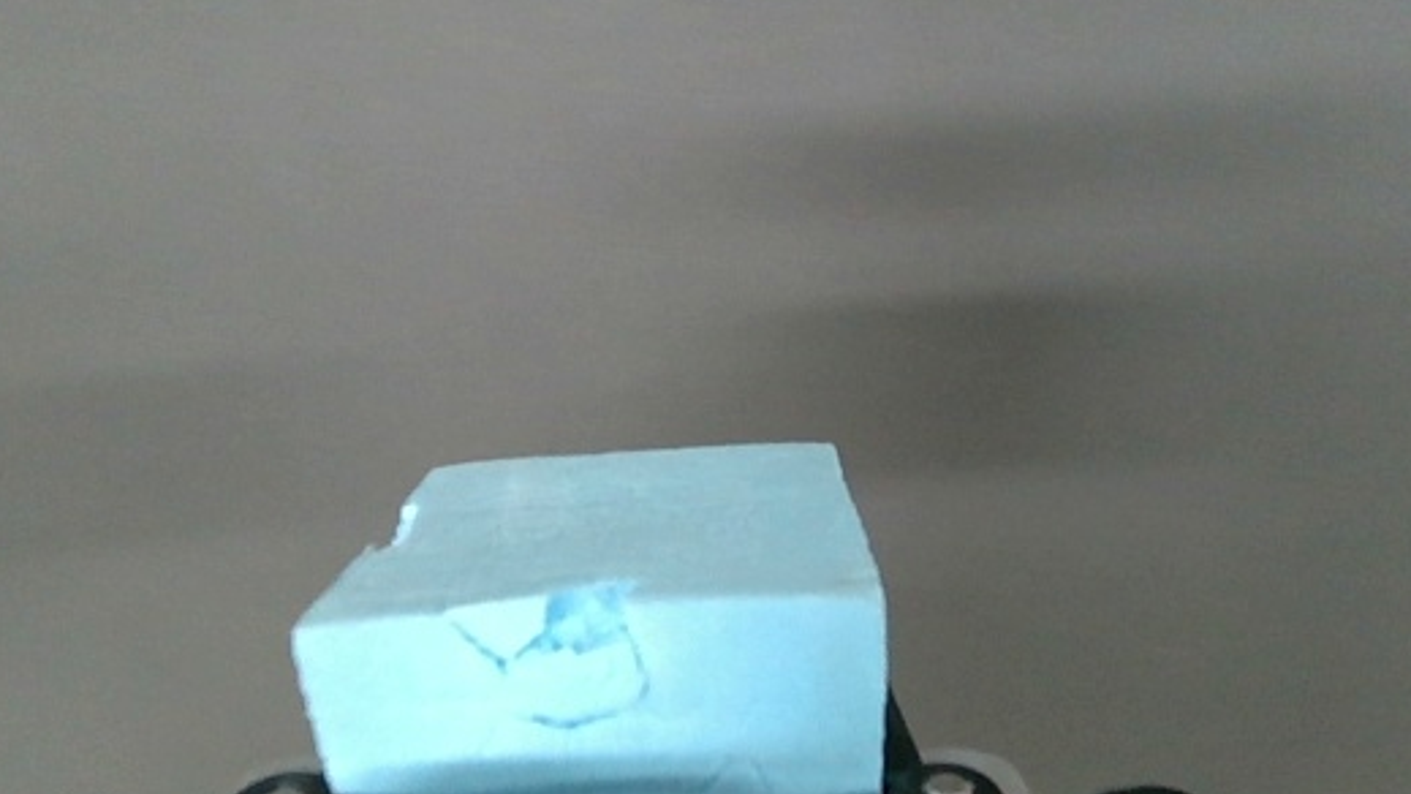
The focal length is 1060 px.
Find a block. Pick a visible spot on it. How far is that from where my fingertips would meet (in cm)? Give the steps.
Where the fingertips would meet: at (646, 739), depth ≈ 16.4 cm
Block: at (599, 689), depth ≈ 11.1 cm
Ahead = object depth − fingertip depth = 11.1 − 16.4 = -5.3 cm
Right of the fingertips ≈ -0.2 cm
Down from the fingertips ≈ -2.6 cm
Total distance = √(ahead² + right² + down²) = √((-5.3)² + (-0.2)² + (-2.6)²) = 5.9 cm
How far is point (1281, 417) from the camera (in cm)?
38.2
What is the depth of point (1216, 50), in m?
0.342
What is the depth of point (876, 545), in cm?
40.3
